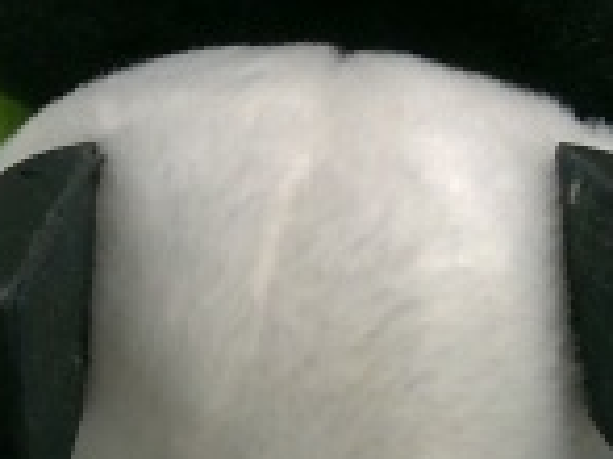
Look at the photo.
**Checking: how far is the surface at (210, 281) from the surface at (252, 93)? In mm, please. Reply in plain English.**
The distance is about 21 mm.

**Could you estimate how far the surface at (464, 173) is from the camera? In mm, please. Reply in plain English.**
About 90 mm from the camera.

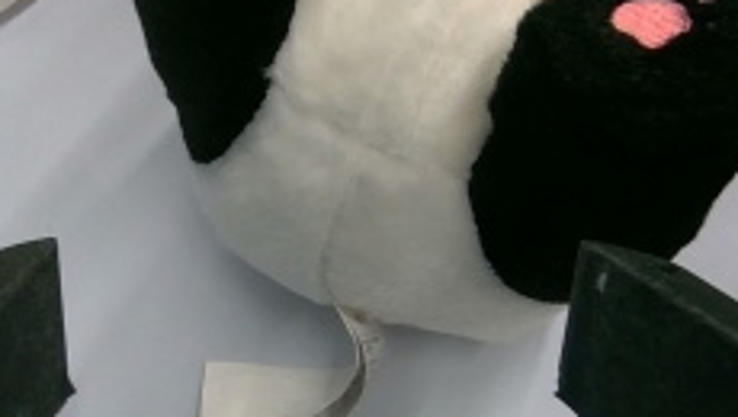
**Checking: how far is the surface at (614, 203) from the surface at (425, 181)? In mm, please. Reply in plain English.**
The distance is about 41 mm.

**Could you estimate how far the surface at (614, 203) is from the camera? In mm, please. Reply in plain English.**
About 148 mm from the camera.

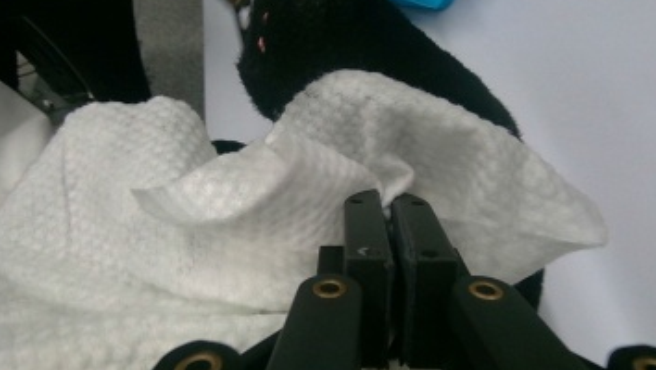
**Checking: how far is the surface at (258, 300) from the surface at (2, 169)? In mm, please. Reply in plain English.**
The distance is about 301 mm.

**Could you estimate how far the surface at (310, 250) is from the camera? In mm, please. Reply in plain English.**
About 109 mm from the camera.

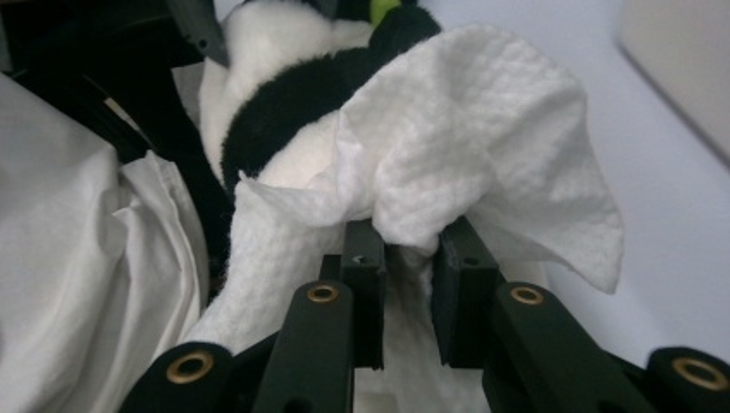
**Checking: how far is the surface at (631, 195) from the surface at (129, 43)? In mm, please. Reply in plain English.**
The distance is about 513 mm.

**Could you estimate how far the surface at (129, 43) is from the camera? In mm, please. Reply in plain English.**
About 430 mm from the camera.

